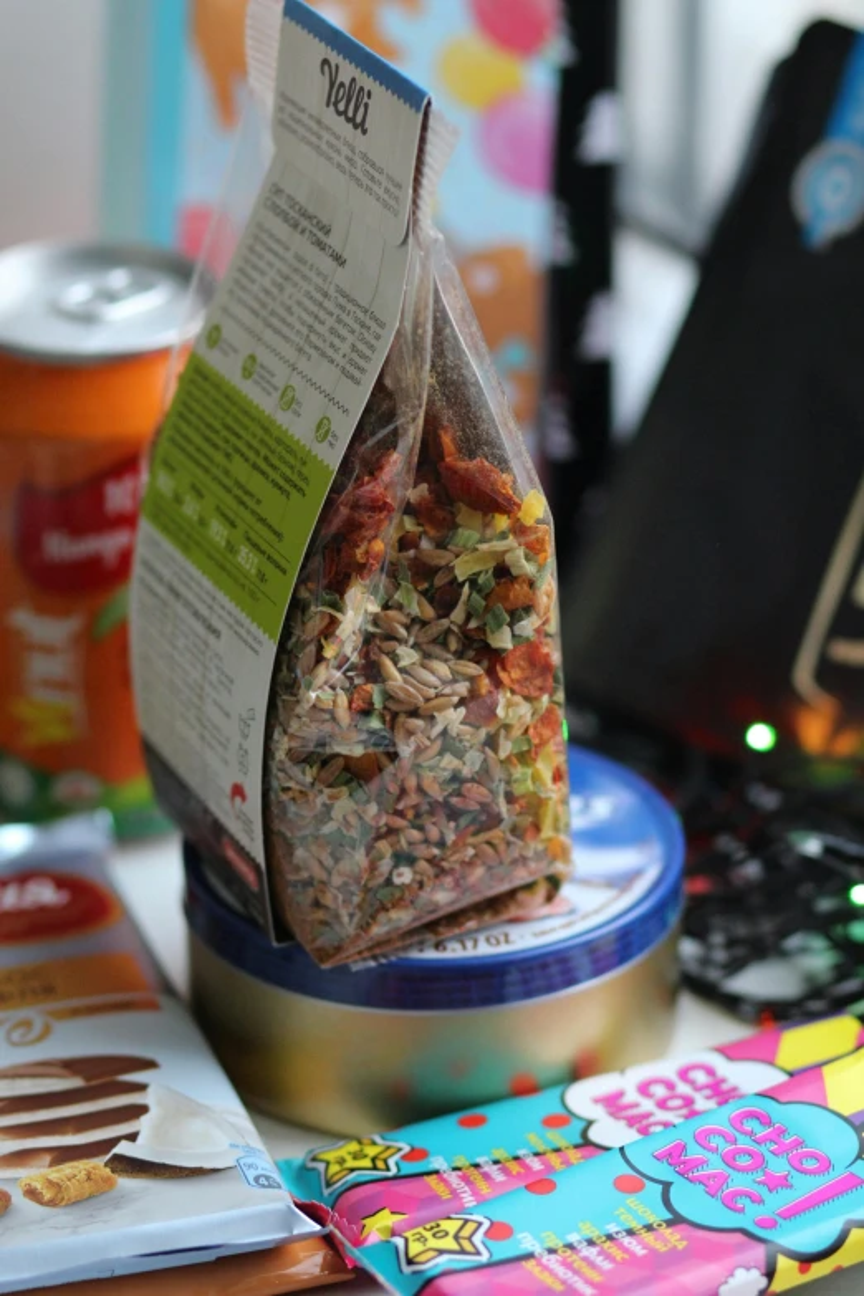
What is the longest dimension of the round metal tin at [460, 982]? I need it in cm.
11.5
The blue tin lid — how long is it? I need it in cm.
10.7
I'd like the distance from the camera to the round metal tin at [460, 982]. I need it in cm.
60.2
